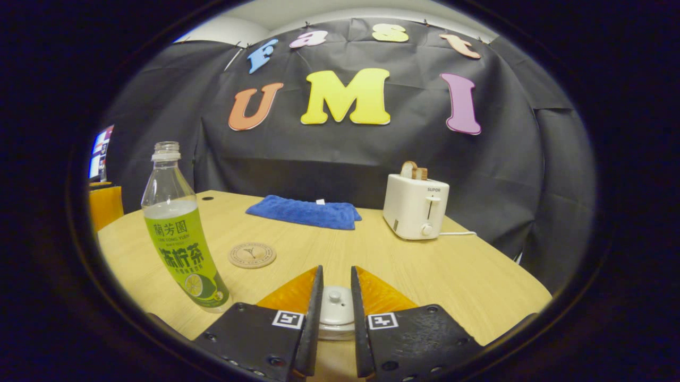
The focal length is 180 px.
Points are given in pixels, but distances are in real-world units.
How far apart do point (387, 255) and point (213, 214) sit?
519 millimetres

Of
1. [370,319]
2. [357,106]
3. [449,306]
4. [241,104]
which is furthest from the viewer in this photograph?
[241,104]

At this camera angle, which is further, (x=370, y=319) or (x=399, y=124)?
(x=399, y=124)

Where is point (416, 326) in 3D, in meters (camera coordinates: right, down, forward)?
(0.037, 0.064, 0.057)

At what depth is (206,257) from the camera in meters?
0.119

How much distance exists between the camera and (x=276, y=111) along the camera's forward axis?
2.177 feet

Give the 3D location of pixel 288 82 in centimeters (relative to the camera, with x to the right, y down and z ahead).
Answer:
(-24.5, -69.6, 61.9)

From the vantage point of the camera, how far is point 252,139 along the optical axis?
0.720 m

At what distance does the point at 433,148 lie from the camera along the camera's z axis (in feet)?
1.773

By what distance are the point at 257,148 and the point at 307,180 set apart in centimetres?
32.1

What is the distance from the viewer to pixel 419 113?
1.673 feet

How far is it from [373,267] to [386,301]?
0.202 meters

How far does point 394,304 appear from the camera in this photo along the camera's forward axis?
0.086 m

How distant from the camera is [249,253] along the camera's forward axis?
278 mm

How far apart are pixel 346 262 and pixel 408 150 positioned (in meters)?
0.503

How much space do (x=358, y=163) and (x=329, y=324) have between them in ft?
2.020

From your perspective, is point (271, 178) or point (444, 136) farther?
point (271, 178)

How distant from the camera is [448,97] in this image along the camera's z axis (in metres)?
0.441

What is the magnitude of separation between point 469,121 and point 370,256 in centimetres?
65.6

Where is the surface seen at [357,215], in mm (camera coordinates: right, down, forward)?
(64, 27, 562)

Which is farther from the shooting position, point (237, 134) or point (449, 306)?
point (237, 134)

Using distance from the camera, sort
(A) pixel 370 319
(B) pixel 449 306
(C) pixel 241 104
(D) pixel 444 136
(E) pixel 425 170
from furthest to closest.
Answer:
(C) pixel 241 104, (D) pixel 444 136, (E) pixel 425 170, (B) pixel 449 306, (A) pixel 370 319

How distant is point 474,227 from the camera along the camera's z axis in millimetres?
568
